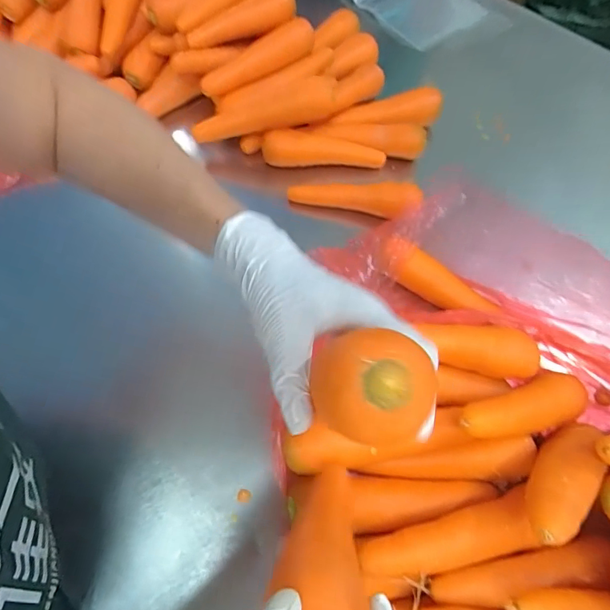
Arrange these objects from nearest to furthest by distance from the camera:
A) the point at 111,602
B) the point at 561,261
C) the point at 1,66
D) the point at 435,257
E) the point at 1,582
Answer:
the point at 1,582
the point at 1,66
the point at 111,602
the point at 561,261
the point at 435,257

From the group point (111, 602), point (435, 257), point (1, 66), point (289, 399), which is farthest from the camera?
point (435, 257)

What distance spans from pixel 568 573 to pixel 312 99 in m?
0.55

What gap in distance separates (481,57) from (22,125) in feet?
2.50

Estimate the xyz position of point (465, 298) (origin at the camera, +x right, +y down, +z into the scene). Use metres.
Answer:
(0.180, -0.007, 0.470)

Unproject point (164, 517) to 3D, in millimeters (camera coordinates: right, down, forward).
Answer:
(-128, 193, 379)

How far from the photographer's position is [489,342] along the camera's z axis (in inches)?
15.53

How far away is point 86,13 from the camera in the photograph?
0.67m

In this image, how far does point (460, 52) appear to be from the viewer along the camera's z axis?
751 mm

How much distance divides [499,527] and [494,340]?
0.16 meters

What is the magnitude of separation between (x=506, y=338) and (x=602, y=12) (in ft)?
8.47

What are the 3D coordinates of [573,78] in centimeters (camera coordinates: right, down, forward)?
(45.1, -38.0, 70.1)

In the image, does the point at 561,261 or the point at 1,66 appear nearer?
the point at 1,66

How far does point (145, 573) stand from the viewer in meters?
0.36

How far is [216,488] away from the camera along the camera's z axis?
39.3 cm

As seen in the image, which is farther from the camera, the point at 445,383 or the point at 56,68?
the point at 445,383

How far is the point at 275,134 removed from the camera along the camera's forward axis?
0.56 m

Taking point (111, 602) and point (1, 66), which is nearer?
point (1, 66)

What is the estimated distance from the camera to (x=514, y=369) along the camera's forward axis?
1.290 feet

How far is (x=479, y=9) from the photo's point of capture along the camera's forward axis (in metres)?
0.78

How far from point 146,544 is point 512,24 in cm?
95.2

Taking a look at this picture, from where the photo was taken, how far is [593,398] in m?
0.45
